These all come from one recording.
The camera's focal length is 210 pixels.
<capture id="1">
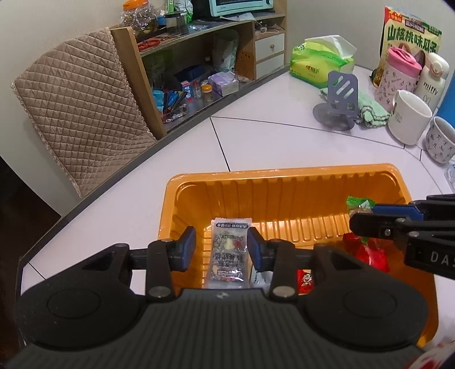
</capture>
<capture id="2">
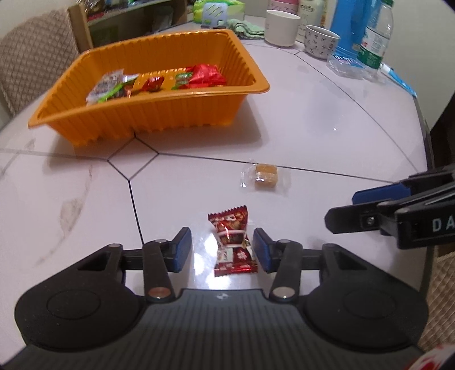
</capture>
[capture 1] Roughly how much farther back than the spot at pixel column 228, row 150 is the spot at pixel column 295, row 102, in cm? 6.6cm
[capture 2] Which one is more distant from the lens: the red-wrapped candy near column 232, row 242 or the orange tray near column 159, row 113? the orange tray
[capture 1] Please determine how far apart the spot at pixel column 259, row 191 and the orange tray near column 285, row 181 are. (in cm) 2.9cm
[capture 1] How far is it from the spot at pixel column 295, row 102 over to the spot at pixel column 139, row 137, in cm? 73.3cm
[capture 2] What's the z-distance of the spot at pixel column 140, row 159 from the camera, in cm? 21.8cm
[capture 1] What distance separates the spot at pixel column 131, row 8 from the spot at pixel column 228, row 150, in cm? 82.7cm
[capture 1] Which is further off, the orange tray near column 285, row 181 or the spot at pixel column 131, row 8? the spot at pixel column 131, row 8
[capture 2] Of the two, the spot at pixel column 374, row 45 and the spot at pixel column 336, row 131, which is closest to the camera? the spot at pixel column 336, row 131
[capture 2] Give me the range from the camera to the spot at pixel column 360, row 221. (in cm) 11.4cm
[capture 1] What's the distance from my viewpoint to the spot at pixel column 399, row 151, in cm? 29.3cm
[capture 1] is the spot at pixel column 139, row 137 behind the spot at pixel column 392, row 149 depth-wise yes
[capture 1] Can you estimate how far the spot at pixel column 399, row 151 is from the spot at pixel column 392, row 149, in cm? 2.0cm
